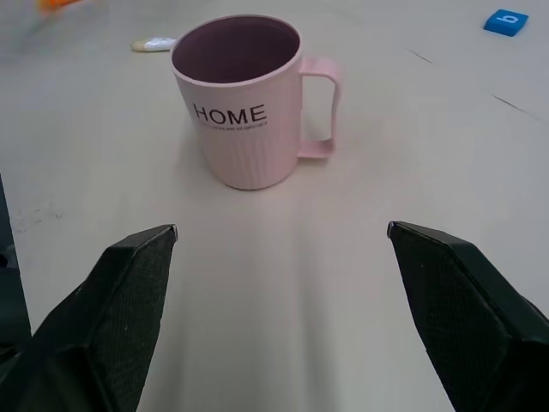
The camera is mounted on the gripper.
Query: Estimate depth: the point at <508, 42>. (Unit: cm)
Result: 35.4 centimeters.
Query: I want to know how far the point at <92, 372> is from the camera. (Unit: cm)
Result: 5.5 centimeters.
Query: I'd like to know which is nearer the camera: the point at <413, 297> or the point at <260, 215>.
Result: The point at <413, 297>.
Query: Is it the point at <291, 180> or the point at <438, 278> that's farther from the camera?
Result: The point at <291, 180>.
Query: Give me the range from the camera to the point at <434, 306>. (Unit: cm)
Result: 7.6 centimeters.
Query: Please compute the straight-line distance between the point at <434, 306> and the point at <291, 180>. (Unit: cm)
Result: 19.5 centimeters.
